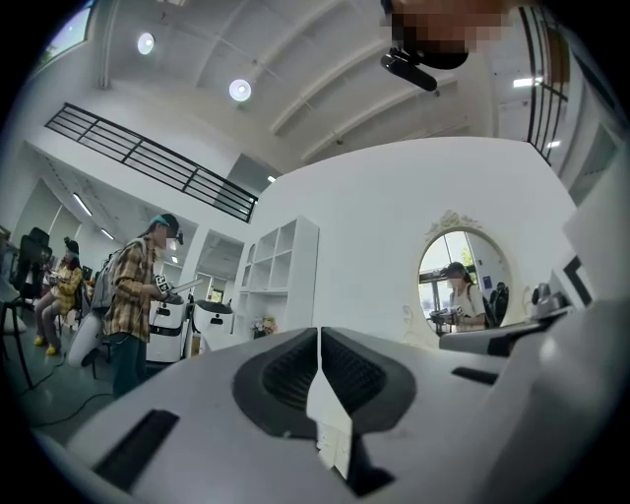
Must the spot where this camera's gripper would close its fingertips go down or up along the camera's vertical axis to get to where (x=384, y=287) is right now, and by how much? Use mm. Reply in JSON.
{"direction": "down", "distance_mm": 149}

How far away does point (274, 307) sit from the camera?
1.409m

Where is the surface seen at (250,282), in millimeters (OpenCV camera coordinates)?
(-690, 308, 1443)

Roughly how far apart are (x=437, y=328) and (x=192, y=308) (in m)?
2.641

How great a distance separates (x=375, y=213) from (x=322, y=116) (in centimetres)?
444.8

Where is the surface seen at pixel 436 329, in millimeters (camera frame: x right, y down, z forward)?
(553, 357, 531)

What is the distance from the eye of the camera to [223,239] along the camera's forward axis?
286.0 cm

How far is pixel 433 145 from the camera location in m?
0.819

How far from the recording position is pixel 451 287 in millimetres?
553

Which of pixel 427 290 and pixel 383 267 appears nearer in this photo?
pixel 427 290

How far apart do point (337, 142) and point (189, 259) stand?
4.949 meters

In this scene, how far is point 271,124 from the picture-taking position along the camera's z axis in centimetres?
379.8

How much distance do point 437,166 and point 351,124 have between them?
415.0cm

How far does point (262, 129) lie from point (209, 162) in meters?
2.351

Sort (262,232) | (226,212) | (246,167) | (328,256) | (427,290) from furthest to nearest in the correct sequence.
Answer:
(246,167) → (226,212) → (262,232) → (328,256) → (427,290)

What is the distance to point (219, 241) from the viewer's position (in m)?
3.101

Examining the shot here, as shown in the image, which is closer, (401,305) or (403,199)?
(401,305)

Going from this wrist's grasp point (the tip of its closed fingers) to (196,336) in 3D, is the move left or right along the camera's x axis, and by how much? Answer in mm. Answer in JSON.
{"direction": "left", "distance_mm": 1332}

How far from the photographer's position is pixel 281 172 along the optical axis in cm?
428.4

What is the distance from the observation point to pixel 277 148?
429.5cm

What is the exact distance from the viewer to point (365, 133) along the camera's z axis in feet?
12.045

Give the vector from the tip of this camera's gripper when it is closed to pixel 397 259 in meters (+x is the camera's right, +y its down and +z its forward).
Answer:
(0.452, -0.013, 0.681)

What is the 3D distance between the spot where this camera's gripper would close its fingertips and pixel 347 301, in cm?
88.1

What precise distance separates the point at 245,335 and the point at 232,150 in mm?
4458

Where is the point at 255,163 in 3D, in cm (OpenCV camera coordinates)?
(-194.0, -279.0, 405.9)

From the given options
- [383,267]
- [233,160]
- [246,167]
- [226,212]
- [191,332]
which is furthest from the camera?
[246,167]

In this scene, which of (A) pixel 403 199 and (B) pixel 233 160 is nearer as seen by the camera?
(A) pixel 403 199
